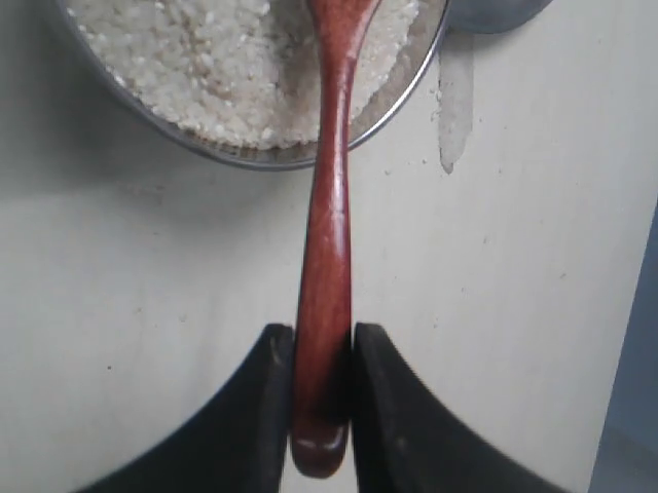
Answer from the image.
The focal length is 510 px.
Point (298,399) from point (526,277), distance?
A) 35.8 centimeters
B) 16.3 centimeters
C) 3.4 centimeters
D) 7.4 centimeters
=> A
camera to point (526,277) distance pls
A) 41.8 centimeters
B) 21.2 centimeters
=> A
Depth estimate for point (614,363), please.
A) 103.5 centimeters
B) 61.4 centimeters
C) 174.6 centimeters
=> B
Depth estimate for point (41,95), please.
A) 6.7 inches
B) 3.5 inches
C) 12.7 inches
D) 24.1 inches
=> A
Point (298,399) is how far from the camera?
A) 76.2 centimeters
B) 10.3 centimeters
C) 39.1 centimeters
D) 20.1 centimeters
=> B
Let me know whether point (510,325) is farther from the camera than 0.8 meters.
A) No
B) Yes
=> A
